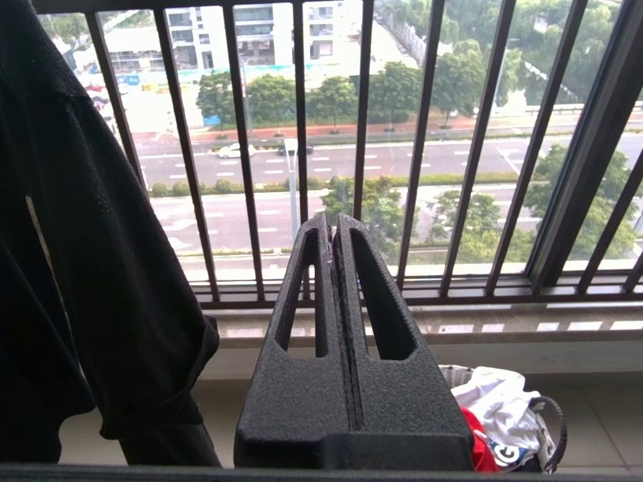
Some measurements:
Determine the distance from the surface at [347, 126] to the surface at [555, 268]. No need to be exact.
701 mm
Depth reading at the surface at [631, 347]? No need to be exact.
1237 mm
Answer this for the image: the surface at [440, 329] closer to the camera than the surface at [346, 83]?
no
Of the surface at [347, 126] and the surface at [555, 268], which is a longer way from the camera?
the surface at [555, 268]
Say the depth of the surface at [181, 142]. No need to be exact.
923 mm
